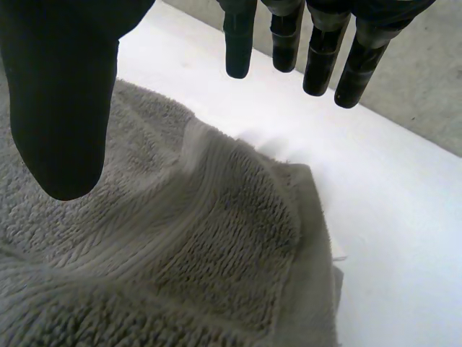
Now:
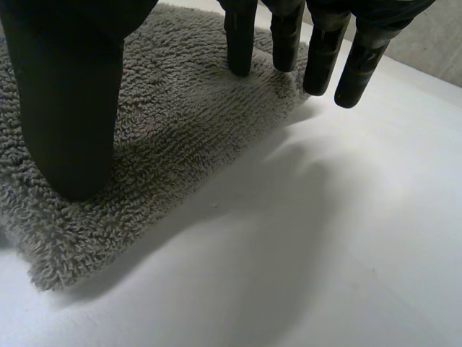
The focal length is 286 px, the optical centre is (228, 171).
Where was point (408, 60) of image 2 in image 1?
[198, 14]
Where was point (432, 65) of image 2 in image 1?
[215, 19]
